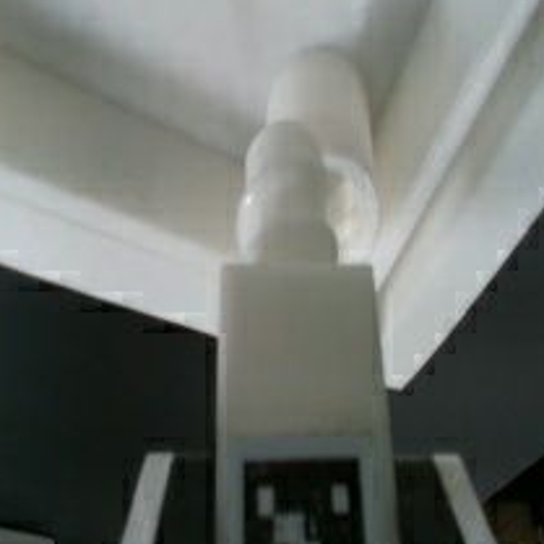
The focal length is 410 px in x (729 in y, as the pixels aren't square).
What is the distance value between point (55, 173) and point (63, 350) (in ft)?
0.348

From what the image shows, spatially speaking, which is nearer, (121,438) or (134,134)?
(134,134)

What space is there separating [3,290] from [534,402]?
0.269 m

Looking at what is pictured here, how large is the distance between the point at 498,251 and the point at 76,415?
0.224 m

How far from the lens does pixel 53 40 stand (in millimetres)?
123

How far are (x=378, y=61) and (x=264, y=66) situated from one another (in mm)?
35

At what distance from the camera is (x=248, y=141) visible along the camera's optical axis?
13.9 centimetres

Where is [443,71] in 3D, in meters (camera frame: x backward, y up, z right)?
(-0.111, 0.030, 0.046)

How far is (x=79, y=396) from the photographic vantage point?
0.232 meters

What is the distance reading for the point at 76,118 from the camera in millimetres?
127

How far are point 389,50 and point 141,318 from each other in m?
0.131

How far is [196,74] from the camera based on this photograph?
128 millimetres

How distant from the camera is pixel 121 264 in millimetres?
130

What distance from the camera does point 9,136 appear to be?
119 millimetres

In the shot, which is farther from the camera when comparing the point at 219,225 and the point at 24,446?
the point at 24,446

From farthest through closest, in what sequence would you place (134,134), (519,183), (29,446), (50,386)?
(29,446), (50,386), (134,134), (519,183)

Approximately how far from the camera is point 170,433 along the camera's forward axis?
0.252m

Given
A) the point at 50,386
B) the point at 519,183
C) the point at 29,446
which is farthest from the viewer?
the point at 29,446

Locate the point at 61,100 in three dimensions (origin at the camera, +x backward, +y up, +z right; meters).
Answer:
(-0.127, 0.030, -0.065)

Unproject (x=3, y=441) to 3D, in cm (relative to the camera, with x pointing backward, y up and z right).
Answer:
(-26.1, -6.0, -17.0)

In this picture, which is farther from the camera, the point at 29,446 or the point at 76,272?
the point at 29,446

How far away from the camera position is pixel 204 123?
0.136 m

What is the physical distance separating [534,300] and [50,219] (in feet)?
0.633
